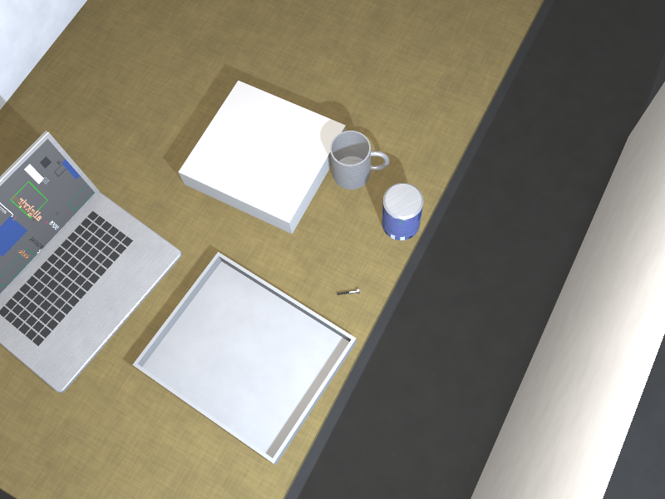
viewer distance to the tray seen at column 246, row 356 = 1.31 meters.
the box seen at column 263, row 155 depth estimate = 1.40 meters.
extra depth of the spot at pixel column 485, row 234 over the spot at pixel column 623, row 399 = 1.26 meters.
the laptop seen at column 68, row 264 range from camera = 1.39 meters.
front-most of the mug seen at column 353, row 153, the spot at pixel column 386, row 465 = The mug seen at column 353, row 153.
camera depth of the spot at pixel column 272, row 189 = 1.38 meters.
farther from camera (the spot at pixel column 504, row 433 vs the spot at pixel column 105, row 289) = The spot at pixel column 504, row 433.
